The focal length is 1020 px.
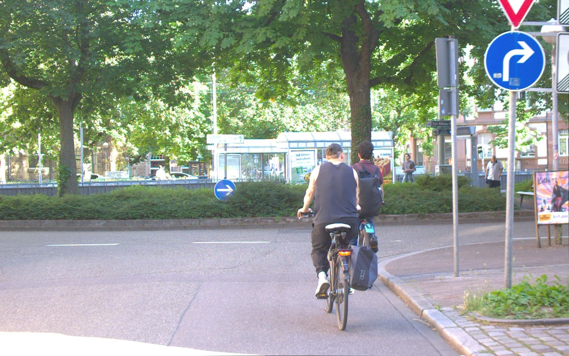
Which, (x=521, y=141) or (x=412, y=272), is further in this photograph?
(x=521, y=141)

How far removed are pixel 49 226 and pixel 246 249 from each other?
1106cm

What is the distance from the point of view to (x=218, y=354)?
8.23m

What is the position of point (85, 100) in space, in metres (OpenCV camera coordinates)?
(-5.96, -2.22, 30.72)

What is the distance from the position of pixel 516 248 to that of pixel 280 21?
1250 cm

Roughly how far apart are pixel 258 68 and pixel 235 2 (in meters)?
5.33

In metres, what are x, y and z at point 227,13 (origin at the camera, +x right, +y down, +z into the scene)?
(-1.39, -4.03, 25.54)

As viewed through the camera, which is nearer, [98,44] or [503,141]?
[98,44]

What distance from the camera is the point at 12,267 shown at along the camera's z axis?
16340 millimetres

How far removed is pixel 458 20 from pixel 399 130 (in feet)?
93.8

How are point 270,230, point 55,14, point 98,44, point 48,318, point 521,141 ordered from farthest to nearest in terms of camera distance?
point 521,141 → point 98,44 → point 55,14 → point 270,230 → point 48,318

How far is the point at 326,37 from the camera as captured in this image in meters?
27.5

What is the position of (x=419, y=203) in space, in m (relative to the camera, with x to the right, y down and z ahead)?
(3.62, 0.75, 26.80)

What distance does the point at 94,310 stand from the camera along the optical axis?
10.8 metres

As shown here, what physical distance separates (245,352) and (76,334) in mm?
1876

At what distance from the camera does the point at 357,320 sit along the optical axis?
8947mm

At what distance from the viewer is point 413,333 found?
9.57 metres

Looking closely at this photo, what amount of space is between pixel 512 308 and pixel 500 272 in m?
3.87

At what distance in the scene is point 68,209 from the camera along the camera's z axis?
27786mm

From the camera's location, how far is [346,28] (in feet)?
92.2

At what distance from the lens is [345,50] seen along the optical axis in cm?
3352

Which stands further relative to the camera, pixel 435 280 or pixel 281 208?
pixel 281 208

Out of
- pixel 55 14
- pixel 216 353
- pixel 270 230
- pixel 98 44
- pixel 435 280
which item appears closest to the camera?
pixel 216 353
